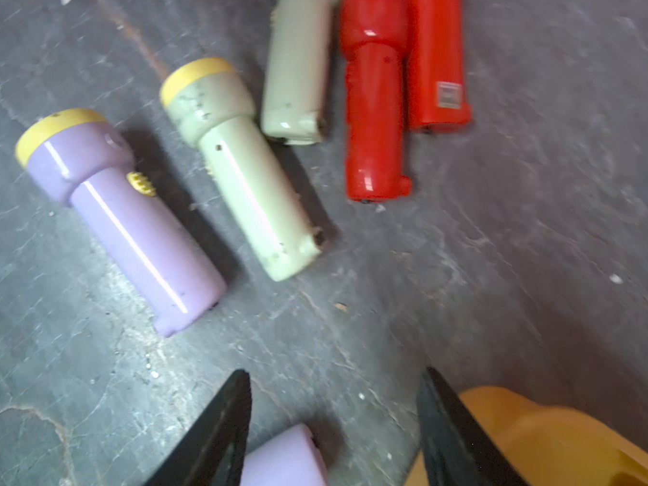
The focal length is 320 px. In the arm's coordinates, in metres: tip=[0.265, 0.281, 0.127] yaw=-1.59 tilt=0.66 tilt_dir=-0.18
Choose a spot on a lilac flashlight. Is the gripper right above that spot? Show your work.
Lilac flashlight: at (74, 154)
Where the gripper would land: (308, 327)
Offset right in the picture ~ -0.122 m
Offset up in the picture ~ 0.085 m
Picture right, in the arm's axes = (cos(yaw), sin(yaw)) = (cos(-1.59), sin(-1.59)) = (-0.019, -1.000)
Picture up, in the arm's axes = (-sin(yaw), cos(yaw)) = (1.000, -0.019)
Move = offset right * picture right + offset up * picture up = -0.122 * (-0.019, -1.000) + 0.085 * (1.000, -0.019) = (0.087, 0.120) m
Target = tip + move = (0.265, 0.281) + (0.087, 0.120) = (0.352, 0.401) m
Distance to move = sqrt(0.087**2 + 0.120**2) = 0.148 m
Lined up (within 0.02 m)? 0.148 >= 0.02, so no
